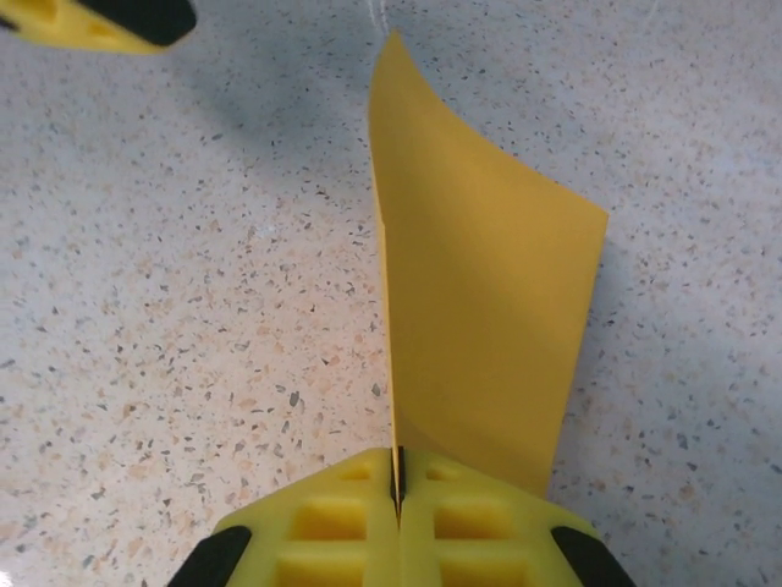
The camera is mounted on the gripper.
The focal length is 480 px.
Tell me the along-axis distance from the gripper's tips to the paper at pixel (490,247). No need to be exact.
4 inches.
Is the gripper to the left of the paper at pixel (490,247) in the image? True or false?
True.
